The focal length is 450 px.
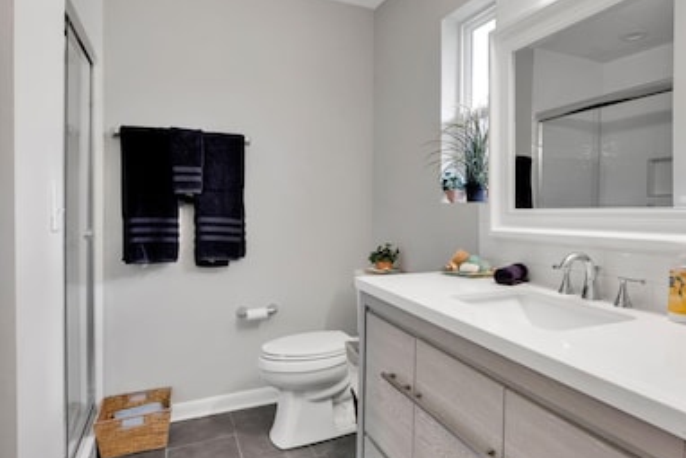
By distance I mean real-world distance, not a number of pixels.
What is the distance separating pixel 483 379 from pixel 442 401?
198 mm

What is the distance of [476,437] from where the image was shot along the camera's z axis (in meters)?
0.99

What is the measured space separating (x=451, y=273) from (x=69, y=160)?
1.53 m

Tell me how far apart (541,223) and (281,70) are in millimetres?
1822

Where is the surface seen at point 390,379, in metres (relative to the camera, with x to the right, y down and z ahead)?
(0.16, 0.45, 1.37)

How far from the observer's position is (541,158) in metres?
1.52

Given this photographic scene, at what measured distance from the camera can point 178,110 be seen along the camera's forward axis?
8.30 feet

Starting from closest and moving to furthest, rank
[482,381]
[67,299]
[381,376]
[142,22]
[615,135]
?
[482,381]
[615,135]
[381,376]
[67,299]
[142,22]

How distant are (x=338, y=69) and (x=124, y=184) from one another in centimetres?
134

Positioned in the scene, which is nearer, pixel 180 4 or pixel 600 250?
pixel 600 250

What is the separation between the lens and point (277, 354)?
2145mm

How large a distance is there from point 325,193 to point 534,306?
5.52ft

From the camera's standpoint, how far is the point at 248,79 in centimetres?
263

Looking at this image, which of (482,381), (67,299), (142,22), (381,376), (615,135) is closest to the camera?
(482,381)

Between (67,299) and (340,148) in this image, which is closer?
(67,299)

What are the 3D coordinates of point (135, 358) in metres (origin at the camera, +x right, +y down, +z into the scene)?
(-1.01, 0.65, 2.54)

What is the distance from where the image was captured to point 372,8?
2801 millimetres

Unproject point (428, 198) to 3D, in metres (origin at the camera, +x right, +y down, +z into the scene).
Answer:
(0.45, -0.16, 2.24)

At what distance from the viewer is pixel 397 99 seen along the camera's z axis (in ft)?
8.31

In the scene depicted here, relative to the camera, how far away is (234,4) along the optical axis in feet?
8.47

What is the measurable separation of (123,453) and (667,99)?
255cm

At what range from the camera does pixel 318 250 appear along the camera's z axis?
283 cm

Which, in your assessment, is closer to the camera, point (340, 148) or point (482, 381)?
point (482, 381)
